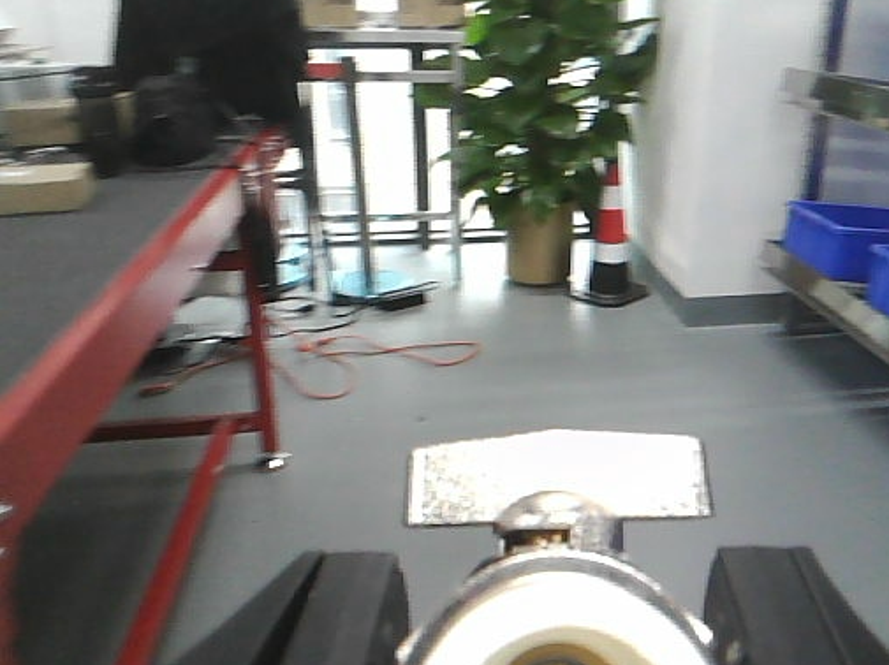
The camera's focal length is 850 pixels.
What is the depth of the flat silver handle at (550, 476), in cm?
26.5
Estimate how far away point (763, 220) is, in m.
2.989
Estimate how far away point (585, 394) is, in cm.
265.4
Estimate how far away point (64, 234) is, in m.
1.107
